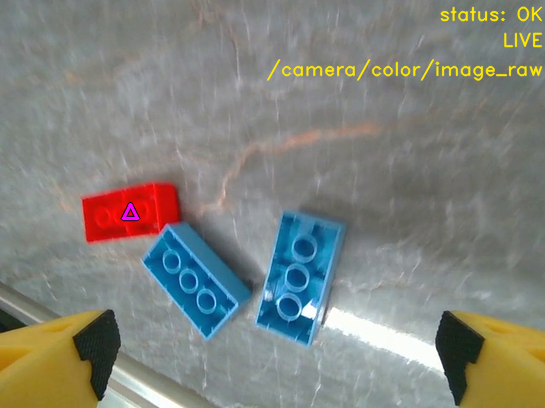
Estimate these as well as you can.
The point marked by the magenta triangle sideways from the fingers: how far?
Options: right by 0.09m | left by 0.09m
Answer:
left by 0.09m
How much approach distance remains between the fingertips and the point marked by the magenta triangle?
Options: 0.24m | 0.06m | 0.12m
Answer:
0.12m
